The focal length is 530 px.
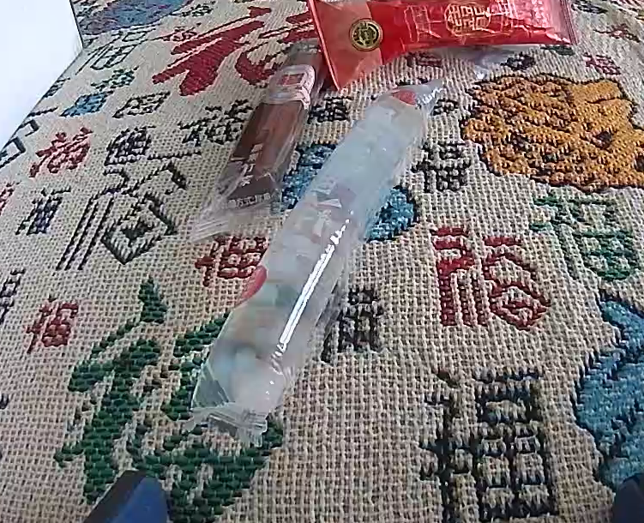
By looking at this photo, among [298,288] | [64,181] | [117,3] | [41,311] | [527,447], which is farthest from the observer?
[117,3]

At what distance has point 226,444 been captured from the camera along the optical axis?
0.372ft

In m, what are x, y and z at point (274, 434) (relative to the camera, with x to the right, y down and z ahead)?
(-0.011, 0.038, 0.114)

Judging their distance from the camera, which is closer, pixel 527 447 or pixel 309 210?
pixel 527 447

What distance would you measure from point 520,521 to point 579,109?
0.556ft

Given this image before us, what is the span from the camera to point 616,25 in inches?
10.47

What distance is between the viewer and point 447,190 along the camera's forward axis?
0.165 meters

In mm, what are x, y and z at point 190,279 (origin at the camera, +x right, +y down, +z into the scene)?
(-38, 5, 149)

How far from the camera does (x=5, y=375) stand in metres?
0.133

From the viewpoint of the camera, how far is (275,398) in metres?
0.115

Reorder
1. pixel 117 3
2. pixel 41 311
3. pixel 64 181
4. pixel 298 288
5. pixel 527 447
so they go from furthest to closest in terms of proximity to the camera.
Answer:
1. pixel 117 3
2. pixel 64 181
3. pixel 41 311
4. pixel 298 288
5. pixel 527 447

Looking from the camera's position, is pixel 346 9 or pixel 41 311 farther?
pixel 346 9

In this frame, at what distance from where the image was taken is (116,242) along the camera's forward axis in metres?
0.164

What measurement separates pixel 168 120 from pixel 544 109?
0.153m

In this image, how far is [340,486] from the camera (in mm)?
104

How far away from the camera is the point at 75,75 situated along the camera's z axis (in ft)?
0.869

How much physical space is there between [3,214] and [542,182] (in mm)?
203

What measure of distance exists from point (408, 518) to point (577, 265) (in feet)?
0.289

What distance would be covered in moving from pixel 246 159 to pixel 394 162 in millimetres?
46

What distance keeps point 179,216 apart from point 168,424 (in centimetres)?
7.3

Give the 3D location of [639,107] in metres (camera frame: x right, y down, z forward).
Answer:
(0.137, -0.073, 0.198)

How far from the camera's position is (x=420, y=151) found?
18.1 centimetres

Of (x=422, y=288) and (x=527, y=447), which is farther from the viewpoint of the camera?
(x=422, y=288)
